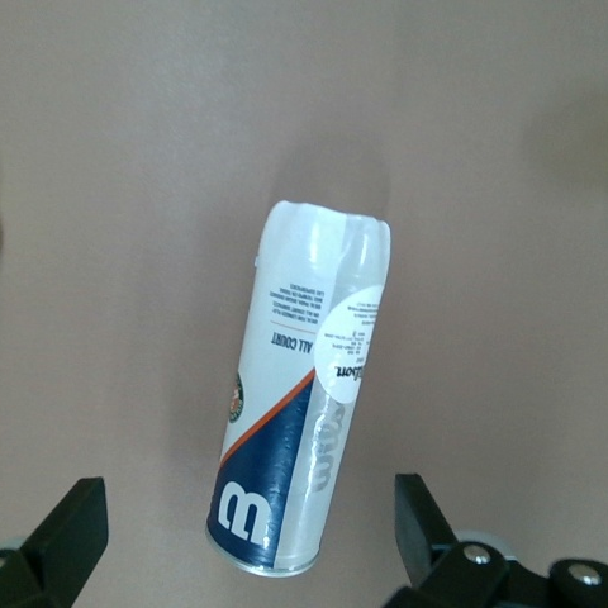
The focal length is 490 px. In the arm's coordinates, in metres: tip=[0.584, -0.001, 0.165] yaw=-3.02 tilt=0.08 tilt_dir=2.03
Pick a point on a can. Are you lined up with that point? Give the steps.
Can: at (305, 394)
Where the gripper would land: (255, 376)
Offset right in the picture ≈ 0.027 m
Offset up in the picture ≈ -0.008 m
Picture right, in the arm's axes = (cos(yaw), sin(yaw)) = (cos(-3.02), sin(-3.02)) = (-0.993, -0.121)
Picture up, in the arm's axes = (-sin(yaw), cos(yaw)) = (0.121, -0.993)
Move = offset right * picture right + offset up * picture up = 0.027 * (-0.993, -0.121) + (-0.008) * (0.121, -0.993) = (-0.028, 0.005) m
Goal = tip + move = (0.584, -0.001) + (-0.028, 0.005) = (0.556, 0.004) m
Distance to move = sqrt((-0.028)^2 + 0.005^2) = 0.028 m
Lined up (within 0.02 m)? 0.028 >= 0.02, so no
